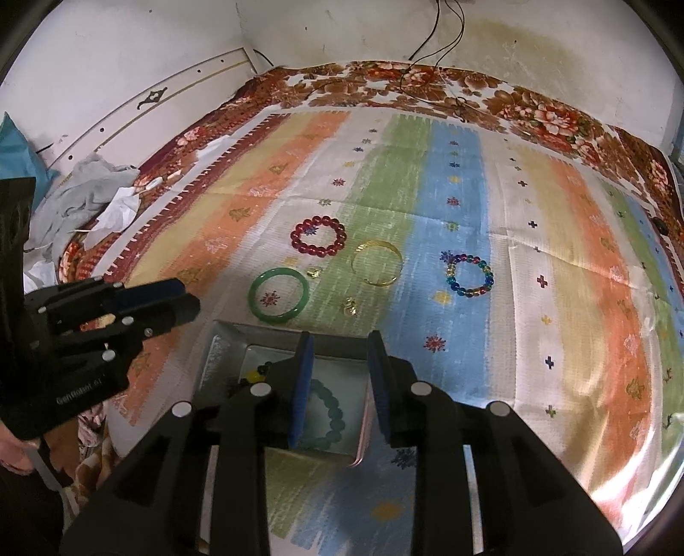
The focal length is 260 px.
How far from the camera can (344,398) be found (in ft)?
0.730

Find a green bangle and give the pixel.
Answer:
(279, 300)

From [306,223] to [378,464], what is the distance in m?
0.311

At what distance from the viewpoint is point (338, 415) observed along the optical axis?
214mm

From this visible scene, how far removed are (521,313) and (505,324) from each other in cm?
3.0

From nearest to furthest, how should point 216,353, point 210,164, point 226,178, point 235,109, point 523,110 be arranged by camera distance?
point 216,353 < point 226,178 < point 210,164 < point 523,110 < point 235,109

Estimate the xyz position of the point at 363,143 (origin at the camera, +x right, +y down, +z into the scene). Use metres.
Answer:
(0.045, -0.285, 0.507)

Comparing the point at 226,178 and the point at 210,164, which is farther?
the point at 210,164

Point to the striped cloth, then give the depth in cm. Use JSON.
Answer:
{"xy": [556, 257], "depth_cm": 29.5}

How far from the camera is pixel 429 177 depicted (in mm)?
415

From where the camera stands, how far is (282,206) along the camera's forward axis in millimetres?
400

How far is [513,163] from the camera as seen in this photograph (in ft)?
1.452

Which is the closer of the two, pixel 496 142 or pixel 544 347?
pixel 544 347

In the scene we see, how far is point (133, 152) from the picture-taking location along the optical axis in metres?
0.619

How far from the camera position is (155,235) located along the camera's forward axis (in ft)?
1.288

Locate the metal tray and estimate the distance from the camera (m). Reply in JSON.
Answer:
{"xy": [222, 342], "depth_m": 0.219}

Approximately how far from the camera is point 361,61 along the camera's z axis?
0.840 metres

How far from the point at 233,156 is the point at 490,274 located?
58.8 cm

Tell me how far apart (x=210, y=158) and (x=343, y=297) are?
0.534m

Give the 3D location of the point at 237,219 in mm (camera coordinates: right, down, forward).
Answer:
(-169, -93, 393)
